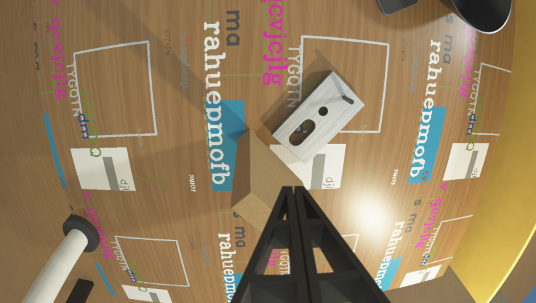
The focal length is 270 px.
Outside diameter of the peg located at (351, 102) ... 0.007 meters
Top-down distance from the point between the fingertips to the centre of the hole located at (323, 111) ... 0.096 meters
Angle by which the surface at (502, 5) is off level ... 64°
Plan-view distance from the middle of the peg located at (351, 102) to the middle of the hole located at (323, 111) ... 0.038 meters
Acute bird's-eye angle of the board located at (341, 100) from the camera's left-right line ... 48°
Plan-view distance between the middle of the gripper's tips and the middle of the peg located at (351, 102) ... 0.121 meters
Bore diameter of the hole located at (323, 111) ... 0.015 meters
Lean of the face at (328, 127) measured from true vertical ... 90°
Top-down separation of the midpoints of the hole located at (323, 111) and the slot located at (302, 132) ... 0.044 meters
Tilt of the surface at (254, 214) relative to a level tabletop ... 0°
